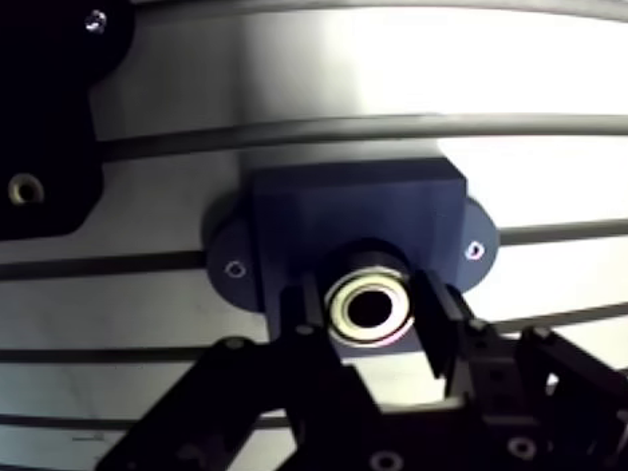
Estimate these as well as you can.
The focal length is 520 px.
- Which is the more faraway one, point [89, 443] or point [512, 15]?
- Point [89, 443].
- does the dark blue housing seen at [350, 218] sit further than 400 mm away from the lens
- No.
- How far does the camera sit from point [581, 40]? No need to be exact.
- ~176 mm.
- What's the depth to point [488, 51]? No need to be exact.
- ~177 mm.
- Can you estimate how far point [374, 292] is from the dark blue housing seen at [350, 218]? No need to be exact.
- ~27 mm.
- What's the range from the camera to point [613, 92]? No need to be exact.
- ~185 mm.
